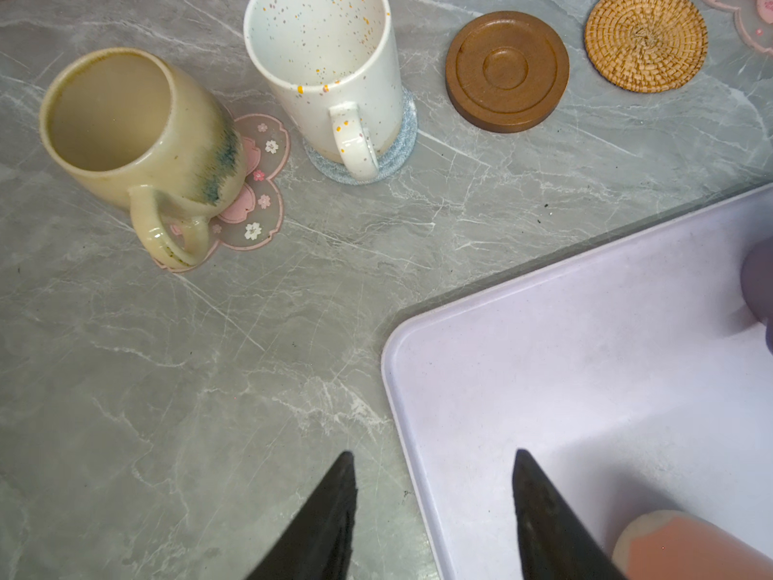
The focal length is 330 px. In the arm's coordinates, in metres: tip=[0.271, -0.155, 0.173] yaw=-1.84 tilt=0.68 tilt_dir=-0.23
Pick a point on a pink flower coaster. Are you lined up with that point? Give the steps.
Pink flower coaster: at (244, 228)
Going straight down, the gripper lands at: (437, 404)
Gap right in the image ~ -0.165 m
Gap up in the image ~ 0.135 m
Image right, in the arm's axes = (cos(yaw), sin(yaw)) = (cos(-1.84), sin(-1.84)) = (-0.266, -0.964)
Image up, in the arm's axes = (-sin(yaw), cos(yaw)) = (0.964, -0.266)
Move = gap right * image right + gap up * image up = -0.165 * (-0.266, -0.964) + 0.135 * (0.964, -0.266) = (0.174, 0.123) m
Goal = tip + move = (0.271, -0.155) + (0.174, 0.123) = (0.445, -0.032) m
Distance to move = sqrt(0.174**2 + 0.123**2) = 0.213 m
Lined up (within 0.02 m)? 0.213 >= 0.02, so no
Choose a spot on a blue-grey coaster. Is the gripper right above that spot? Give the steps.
Blue-grey coaster: at (393, 160)
Going straight down, the gripper lands at: (437, 404)
Gap right in the image ~ -0.037 m
Gap up in the image ~ 0.189 m
Image right, in the arm's axes = (cos(yaw), sin(yaw)) = (cos(-1.84), sin(-1.84)) = (-0.266, -0.964)
Image up, in the arm's axes = (-sin(yaw), cos(yaw)) = (0.964, -0.266)
Move = gap right * image right + gap up * image up = -0.037 * (-0.266, -0.964) + 0.189 * (0.964, -0.266) = (0.192, -0.015) m
Goal = tip + move = (0.271, -0.155) + (0.192, -0.015) = (0.463, -0.170) m
Distance to move = sqrt(0.192**2 + (-0.015)**2) = 0.193 m
Lined up (within 0.02 m)? 0.193 >= 0.02, so no
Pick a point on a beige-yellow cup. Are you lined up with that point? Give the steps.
Beige-yellow cup: at (138, 131)
Going straight down, the gripper lands at: (437, 404)
Gap right in the image ~ -0.227 m
Gap up in the image ~ 0.191 m
Image right, in the arm's axes = (cos(yaw), sin(yaw)) = (cos(-1.84), sin(-1.84)) = (-0.266, -0.964)
Image up, in the arm's axes = (-sin(yaw), cos(yaw)) = (0.964, -0.266)
Move = gap right * image right + gap up * image up = -0.227 * (-0.266, -0.964) + 0.191 * (0.964, -0.266) = (0.245, 0.168) m
Goal = tip + move = (0.271, -0.155) + (0.245, 0.168) = (0.516, 0.013) m
Distance to move = sqrt(0.245**2 + 0.168**2) = 0.297 m
Lined up (within 0.02 m)? 0.297 >= 0.02, so no
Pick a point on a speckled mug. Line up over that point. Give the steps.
Speckled mug: at (322, 49)
Going straight down, the gripper lands at: (437, 404)
Gap right in the image ~ -0.086 m
Gap up in the image ~ 0.249 m
Image right, in the arm's axes = (cos(yaw), sin(yaw)) = (cos(-1.84), sin(-1.84)) = (-0.266, -0.964)
Image up, in the arm's axes = (-sin(yaw), cos(yaw)) = (0.964, -0.266)
Move = gap right * image right + gap up * image up = -0.086 * (-0.266, -0.964) + 0.249 * (0.964, -0.266) = (0.263, 0.017) m
Goal = tip + move = (0.271, -0.155) + (0.263, 0.017) = (0.534, -0.138) m
Distance to move = sqrt(0.263**2 + 0.017**2) = 0.264 m
Lined up before the move (within 0.02 m)? 0.264 >= 0.02, so no
